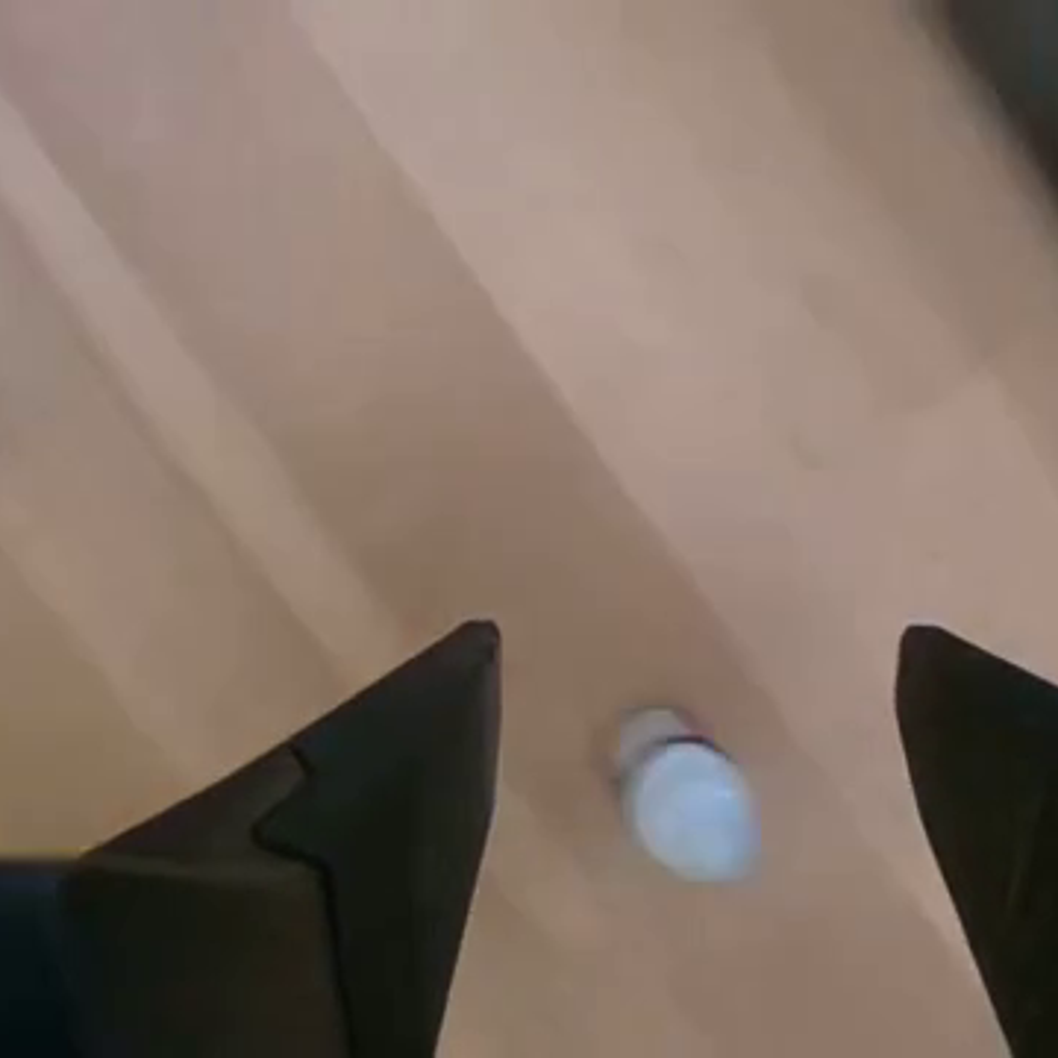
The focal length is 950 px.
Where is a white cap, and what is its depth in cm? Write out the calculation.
Location: (689, 792)
Opposite edges: (690, 742), (690, 880)
Span in pixels = 880 - 742 = 138 px
Actual span ≈ 2.0 cm
Distance = focal length · actual span / span in pixels = 950 · 2.0 / 138 = 13.8 cm
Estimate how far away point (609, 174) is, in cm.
16.8
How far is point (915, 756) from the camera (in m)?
0.101
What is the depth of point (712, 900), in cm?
17.3
